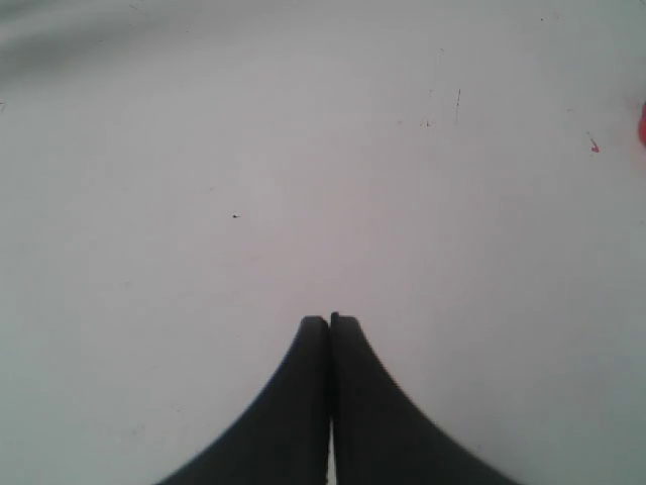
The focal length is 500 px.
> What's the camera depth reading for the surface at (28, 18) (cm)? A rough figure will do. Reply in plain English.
It's roughly 56 centimeters from the lens.
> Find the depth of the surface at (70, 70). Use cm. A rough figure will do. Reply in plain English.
About 48 centimeters.
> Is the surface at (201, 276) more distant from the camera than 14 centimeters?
Yep
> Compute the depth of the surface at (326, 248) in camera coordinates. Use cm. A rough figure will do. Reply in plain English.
I'd say 30 centimeters.
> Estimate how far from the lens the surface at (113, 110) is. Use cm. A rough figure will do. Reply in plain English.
I'd say 43 centimeters.
